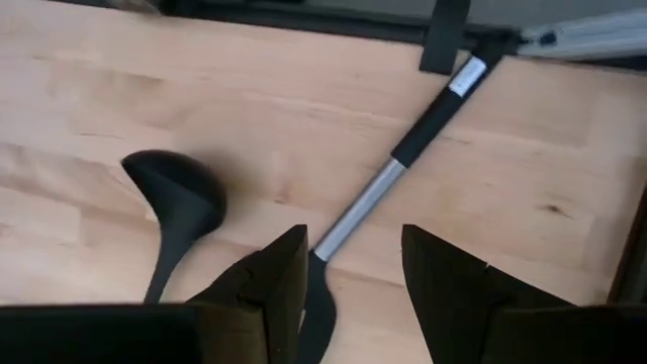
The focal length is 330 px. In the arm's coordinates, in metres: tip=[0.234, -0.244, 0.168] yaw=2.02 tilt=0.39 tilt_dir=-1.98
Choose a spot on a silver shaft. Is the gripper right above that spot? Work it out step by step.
Silver shaft: at (387, 177)
Spot straight below the gripper: (393, 196)
Offset right in the picture ≈ -0.004 m
Offset up in the picture ≈ 0.016 m
Picture right, in the arm's axes = (cos(yaw), sin(yaw)) = (cos(2.02), sin(2.02)) = (-0.434, 0.901)
Picture up, in the arm's axes = (-sin(yaw), cos(yaw)) = (-0.901, -0.434)
Move = offset right * picture right + offset up * picture up = -0.004 * (-0.434, 0.901) + 0.016 * (-0.901, -0.434) = (-0.013, -0.011) m
Target = tip + move = (0.234, -0.244) + (-0.013, -0.011) = (0.221, -0.255) m
Distance to move = sqrt((-0.013)^2 + (-0.011)^2) = 0.017 m
Lined up (within 0.02 m)? 0.017 < 0.02, so yes
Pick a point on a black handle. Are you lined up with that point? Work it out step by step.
Black handle: at (486, 56)
Spot straight below the gripper: (393, 196)
Offset right in the picture ≈ 0.070 m
Offset up in the picture ≈ 0.108 m
Picture right, in the arm's axes = (cos(yaw), sin(yaw)) = (cos(2.02), sin(2.02)) = (-0.434, 0.901)
Picture up, in the arm's axes = (-sin(yaw), cos(yaw)) = (-0.901, -0.434)
Move = offset right * picture right + offset up * picture up = 0.070 * (-0.434, 0.901) + 0.108 * (-0.901, -0.434) = (-0.128, 0.016) m
Target = tip + move = (0.234, -0.244) + (-0.128, 0.016) = (0.106, -0.228) m
Distance to move = sqrt((-0.128)^2 + 0.016^2) = 0.129 m
Lined up (within 0.02 m)? 0.129 >= 0.02, so no
